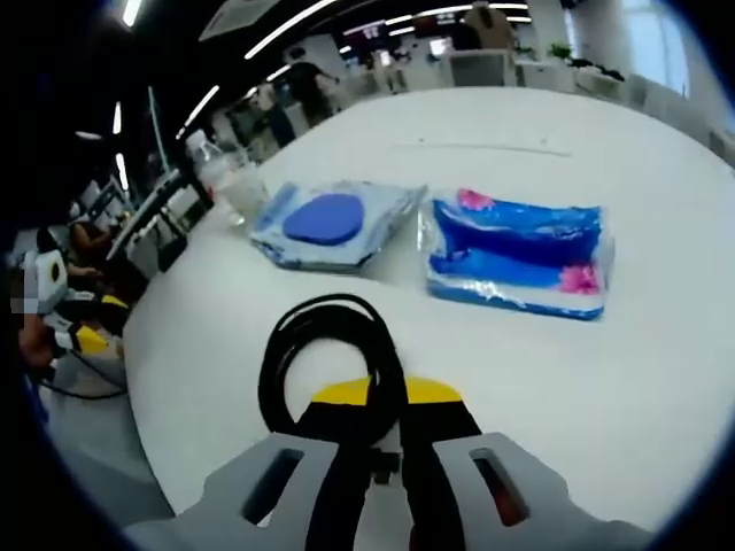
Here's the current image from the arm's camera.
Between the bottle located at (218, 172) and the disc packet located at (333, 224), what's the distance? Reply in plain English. As the crow flies, the bottle located at (218, 172) to the disc packet located at (333, 224) is 9.0 in.
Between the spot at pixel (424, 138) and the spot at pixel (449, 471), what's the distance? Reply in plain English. As the crow flies, the spot at pixel (424, 138) to the spot at pixel (449, 471) is 16.3 in.
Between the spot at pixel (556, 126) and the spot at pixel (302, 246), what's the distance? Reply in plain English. As the crow flies, the spot at pixel (556, 126) to the spot at pixel (302, 246) is 17.9 in.
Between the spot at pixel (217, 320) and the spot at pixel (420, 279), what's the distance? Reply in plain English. As the crow flies, the spot at pixel (217, 320) to the spot at pixel (420, 279) is 8.2 in.
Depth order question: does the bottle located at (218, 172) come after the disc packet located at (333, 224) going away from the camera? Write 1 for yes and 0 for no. 1
